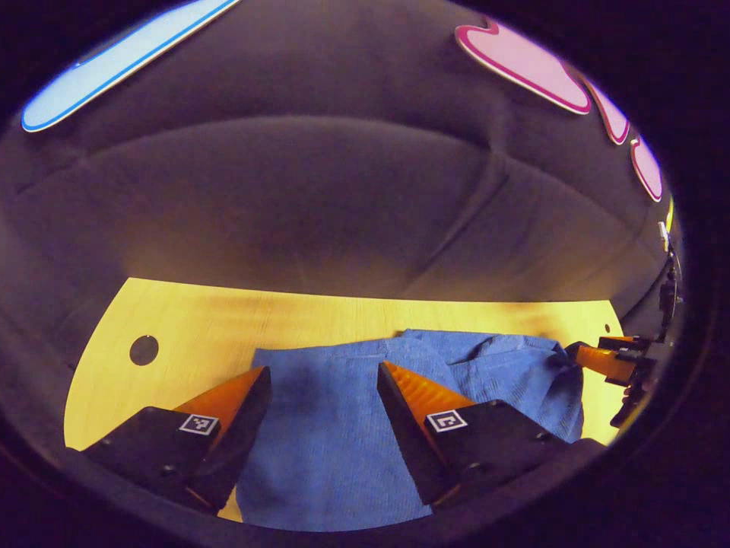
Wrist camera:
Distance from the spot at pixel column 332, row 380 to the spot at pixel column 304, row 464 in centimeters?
About 11.2cm

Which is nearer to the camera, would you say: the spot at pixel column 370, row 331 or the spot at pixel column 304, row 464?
The spot at pixel column 304, row 464

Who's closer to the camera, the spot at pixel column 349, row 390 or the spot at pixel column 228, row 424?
The spot at pixel column 228, row 424

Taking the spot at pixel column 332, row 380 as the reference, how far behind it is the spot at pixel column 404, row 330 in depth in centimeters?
About 6.2cm

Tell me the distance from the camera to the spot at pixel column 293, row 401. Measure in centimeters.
About 21.0cm

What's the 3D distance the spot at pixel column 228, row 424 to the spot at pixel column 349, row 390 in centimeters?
About 19.1cm

